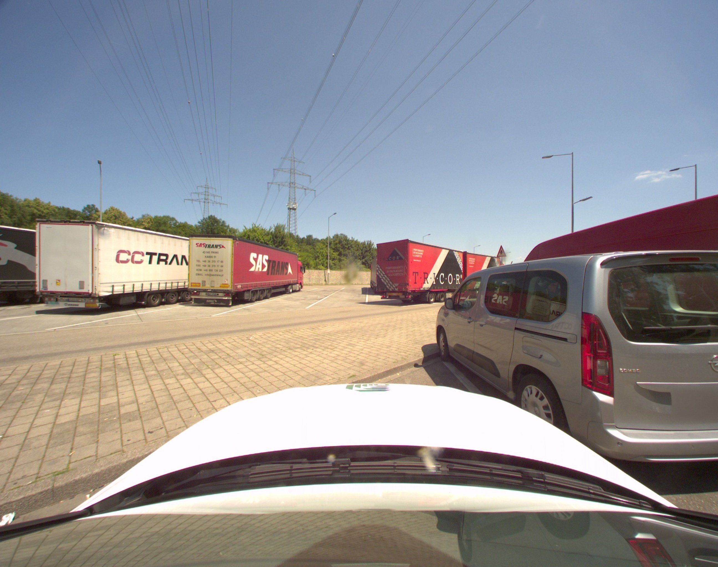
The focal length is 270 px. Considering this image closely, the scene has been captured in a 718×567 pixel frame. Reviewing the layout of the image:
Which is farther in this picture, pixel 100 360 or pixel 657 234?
pixel 100 360

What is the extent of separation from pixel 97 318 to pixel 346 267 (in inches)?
1793

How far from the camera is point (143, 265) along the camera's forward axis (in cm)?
1382

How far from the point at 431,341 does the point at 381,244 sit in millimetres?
11637

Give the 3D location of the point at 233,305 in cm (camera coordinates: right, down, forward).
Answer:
(-781, 141, 1611)

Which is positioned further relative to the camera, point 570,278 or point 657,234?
point 657,234

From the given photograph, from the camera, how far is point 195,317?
1183 centimetres

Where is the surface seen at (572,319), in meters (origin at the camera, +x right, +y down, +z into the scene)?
(1.65, 0.30, 2.13)

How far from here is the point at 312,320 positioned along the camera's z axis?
1039 cm

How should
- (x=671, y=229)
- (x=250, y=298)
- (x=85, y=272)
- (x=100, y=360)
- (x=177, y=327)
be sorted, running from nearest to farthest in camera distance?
(x=671, y=229) → (x=100, y=360) → (x=177, y=327) → (x=85, y=272) → (x=250, y=298)

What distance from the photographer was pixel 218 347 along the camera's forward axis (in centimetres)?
567

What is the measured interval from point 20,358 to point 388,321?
8723 mm

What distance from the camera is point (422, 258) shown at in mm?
17514

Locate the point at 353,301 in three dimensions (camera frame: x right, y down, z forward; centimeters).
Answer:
(-77, 145, 2050)

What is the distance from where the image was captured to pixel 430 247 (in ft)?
59.8

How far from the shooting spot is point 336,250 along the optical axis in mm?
56298

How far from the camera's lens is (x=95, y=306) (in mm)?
11726

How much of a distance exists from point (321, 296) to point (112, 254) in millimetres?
13949

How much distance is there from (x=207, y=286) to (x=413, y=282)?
39.6ft

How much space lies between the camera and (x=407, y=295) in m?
16.5

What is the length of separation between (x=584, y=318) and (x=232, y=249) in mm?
15873

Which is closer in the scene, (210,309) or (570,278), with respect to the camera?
(570,278)

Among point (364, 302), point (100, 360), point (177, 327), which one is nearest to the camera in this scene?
point (100, 360)
